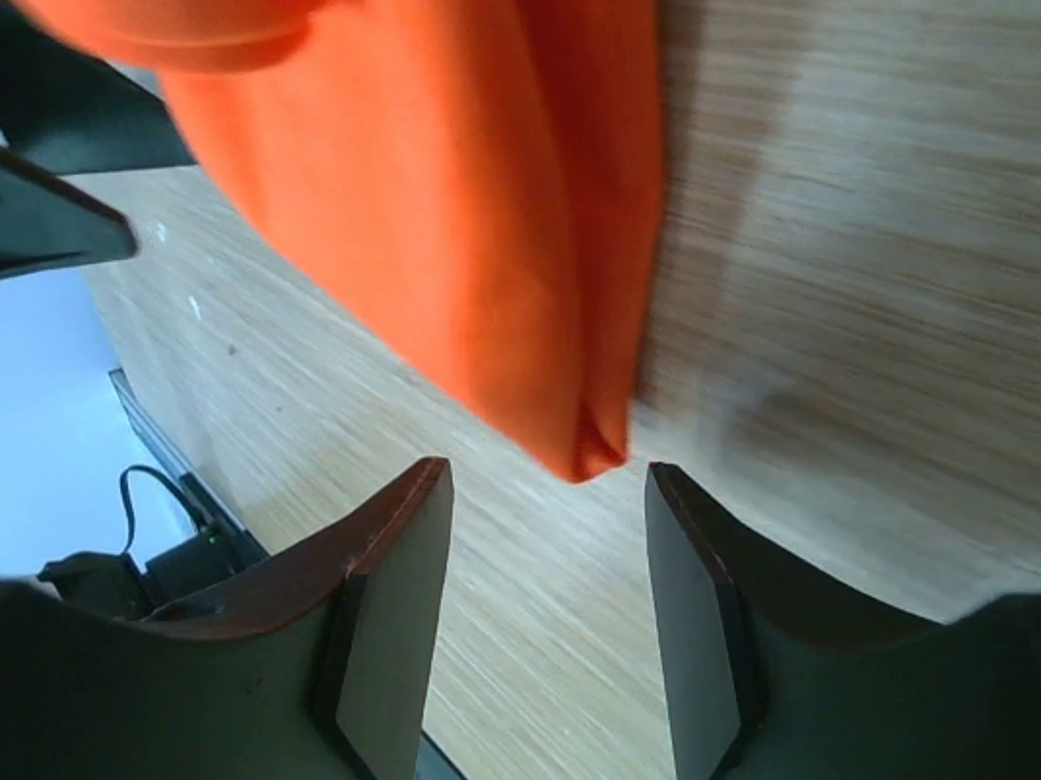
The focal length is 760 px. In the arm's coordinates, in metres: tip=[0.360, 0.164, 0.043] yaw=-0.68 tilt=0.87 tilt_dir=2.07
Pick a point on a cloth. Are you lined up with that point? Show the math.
Cloth: pixel (420, 97)
Spot straight below the gripper: (592, 447)
Offset right in the picture ≈ -0.023 m
Offset up in the picture ≈ 0.067 m
Picture right, in the arm's axes = (cos(yaw), sin(yaw)) = (cos(-0.68), sin(-0.68)) = (0.778, -0.629)
Picture up, in the arm's axes = (-sin(yaw), cos(yaw)) = (0.629, 0.778)
Move = offset right × picture right + offset up × picture up = -0.023 × (0.778, -0.629) + 0.067 × (0.629, 0.778) = (0.024, 0.067) m
Goal = tip + move = (0.360, 0.164) + (0.024, 0.067) = (0.384, 0.231) m
Length of the move = √(0.024² + 0.067²) = 0.071 m
Lined up (within 0.02 m)? 0.071 ≥ 0.02, so no
